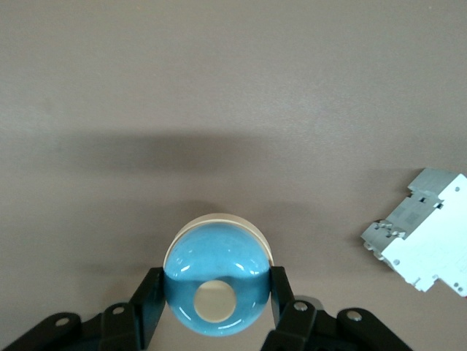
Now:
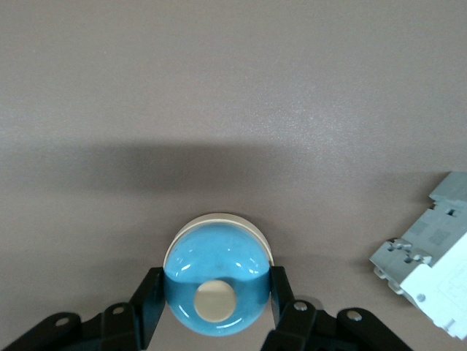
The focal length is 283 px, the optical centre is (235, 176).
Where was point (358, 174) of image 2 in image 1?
[353, 170]
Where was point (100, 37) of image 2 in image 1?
[149, 62]
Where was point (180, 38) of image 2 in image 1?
[213, 62]
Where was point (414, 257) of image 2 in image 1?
[392, 233]
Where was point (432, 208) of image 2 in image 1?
[409, 196]
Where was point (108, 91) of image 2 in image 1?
[155, 105]
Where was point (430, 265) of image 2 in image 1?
[404, 238]
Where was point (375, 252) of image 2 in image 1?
[365, 230]
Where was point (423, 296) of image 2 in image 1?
[398, 261]
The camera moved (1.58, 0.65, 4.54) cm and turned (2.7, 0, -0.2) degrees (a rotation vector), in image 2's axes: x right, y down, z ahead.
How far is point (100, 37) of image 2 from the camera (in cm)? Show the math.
In image 1: (149, 62)
Lens distortion: small
Corrected for the turn = (149, 62) rotated by (-2.7, 0, 0.2) degrees = (151, 77)
Disparity in x = 151 - 100 = 51 px
Pixels from centre = 151 - 235 = -84 px
Depth = (focal length * move right - pixels from centre * move ahead) / disparity = (283 * 1.58 - (-84) * 4.54) / 51 = (447.14 - (-381.36)) / 51 = 828.5 / 51 = 16.2 cm
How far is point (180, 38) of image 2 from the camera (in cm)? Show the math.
In image 1: (213, 62)
Lens distortion: small
Corrected for the turn = (213, 62) rotated by (-2.7, 0, 0.2) degrees = (214, 77)
Disparity in y = 77 - 38 = 39 px
Pixels from centre = 77 - 176 = -99 px
Depth = (focal length * move down - pixels from centre * move ahead) / disparity = (283 * 0.65 - (-99) * 4.54) / 39 = (183.95 - (-449.46)) / 39 = 633.41 / 39 = 16.2 cm
